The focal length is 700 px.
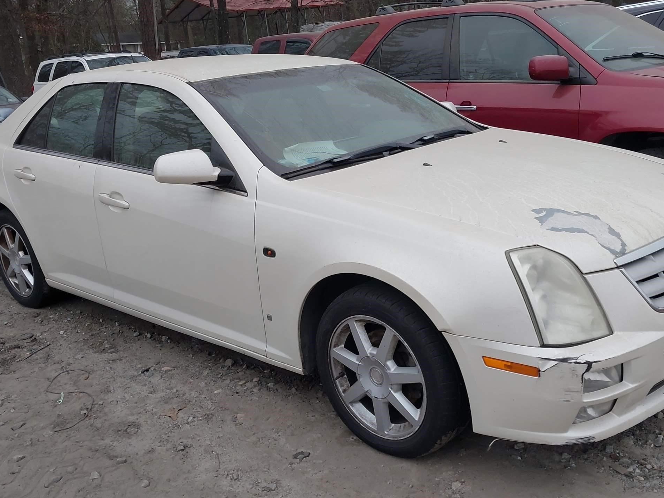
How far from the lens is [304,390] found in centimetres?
357

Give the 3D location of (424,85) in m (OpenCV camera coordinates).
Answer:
(0.77, -1.36, 5.80)

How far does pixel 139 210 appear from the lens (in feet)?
11.9

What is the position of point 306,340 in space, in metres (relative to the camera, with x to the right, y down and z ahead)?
(-0.11, 0.41, 3.10)

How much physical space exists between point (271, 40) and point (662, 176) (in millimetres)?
11512

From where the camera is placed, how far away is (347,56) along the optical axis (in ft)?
20.9

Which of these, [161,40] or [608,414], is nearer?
[608,414]

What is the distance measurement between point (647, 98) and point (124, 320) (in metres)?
3.83

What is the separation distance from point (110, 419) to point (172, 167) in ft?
4.35

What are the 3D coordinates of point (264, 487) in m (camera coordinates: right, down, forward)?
(-0.28, 0.97, 2.85)

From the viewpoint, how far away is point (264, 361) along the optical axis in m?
3.32

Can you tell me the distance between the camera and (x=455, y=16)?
5673 millimetres

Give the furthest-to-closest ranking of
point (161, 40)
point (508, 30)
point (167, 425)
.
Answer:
1. point (161, 40)
2. point (508, 30)
3. point (167, 425)

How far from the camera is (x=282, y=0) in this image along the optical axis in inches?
1136

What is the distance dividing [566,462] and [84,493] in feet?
6.54

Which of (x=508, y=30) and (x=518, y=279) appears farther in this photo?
(x=508, y=30)

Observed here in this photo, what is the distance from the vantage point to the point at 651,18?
760 centimetres

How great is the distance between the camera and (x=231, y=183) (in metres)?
3.22

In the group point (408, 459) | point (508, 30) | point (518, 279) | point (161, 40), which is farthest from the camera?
point (161, 40)

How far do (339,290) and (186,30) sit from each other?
4105 cm

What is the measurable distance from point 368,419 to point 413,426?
27 cm

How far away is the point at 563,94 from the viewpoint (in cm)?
503

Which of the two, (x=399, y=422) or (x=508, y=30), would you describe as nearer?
(x=399, y=422)
